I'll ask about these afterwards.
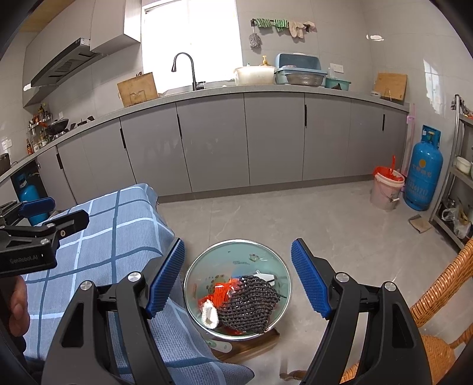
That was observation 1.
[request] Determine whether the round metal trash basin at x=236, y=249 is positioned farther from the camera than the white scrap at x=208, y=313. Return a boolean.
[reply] true
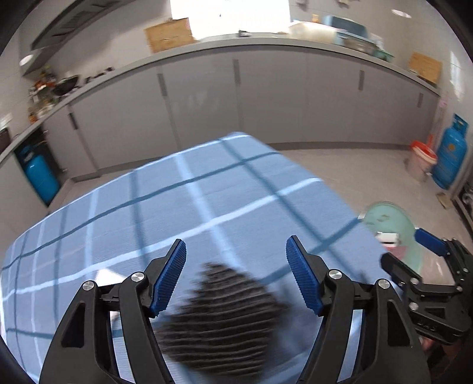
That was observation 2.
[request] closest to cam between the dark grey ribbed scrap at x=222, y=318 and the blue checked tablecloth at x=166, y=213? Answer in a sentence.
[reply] The dark grey ribbed scrap is closer.
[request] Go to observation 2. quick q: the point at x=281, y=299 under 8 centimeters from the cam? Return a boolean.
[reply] false
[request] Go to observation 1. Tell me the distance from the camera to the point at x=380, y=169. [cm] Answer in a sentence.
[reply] It's about 103.2 centimeters away.
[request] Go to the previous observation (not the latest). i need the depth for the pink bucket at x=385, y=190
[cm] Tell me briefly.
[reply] Around 94.5 centimeters.
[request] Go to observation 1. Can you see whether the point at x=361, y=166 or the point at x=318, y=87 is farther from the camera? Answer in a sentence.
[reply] The point at x=361, y=166 is farther.
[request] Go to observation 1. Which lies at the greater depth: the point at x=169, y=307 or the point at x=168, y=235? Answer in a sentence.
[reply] It's the point at x=168, y=235.
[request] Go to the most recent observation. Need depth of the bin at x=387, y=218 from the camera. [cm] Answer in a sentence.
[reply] I'd estimate 34.8 centimeters.
